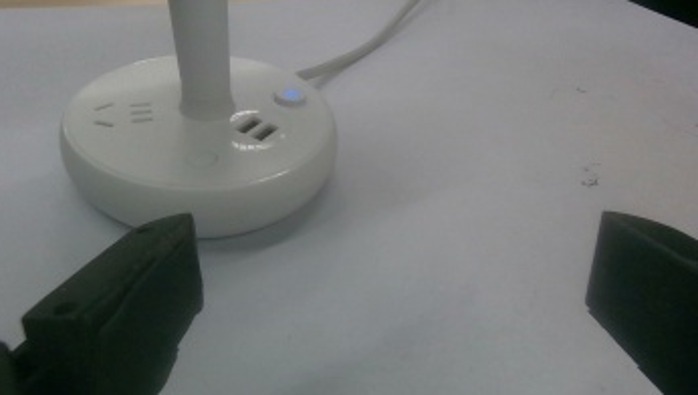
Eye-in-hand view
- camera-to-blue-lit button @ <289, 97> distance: 209 mm
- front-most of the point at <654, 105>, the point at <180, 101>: the point at <180, 101>
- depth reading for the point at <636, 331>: 78 mm
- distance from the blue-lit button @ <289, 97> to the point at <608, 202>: 181 mm
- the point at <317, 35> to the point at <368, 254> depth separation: 163 mm
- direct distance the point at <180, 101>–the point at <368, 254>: 105 mm
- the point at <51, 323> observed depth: 50 mm
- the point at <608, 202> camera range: 239 mm
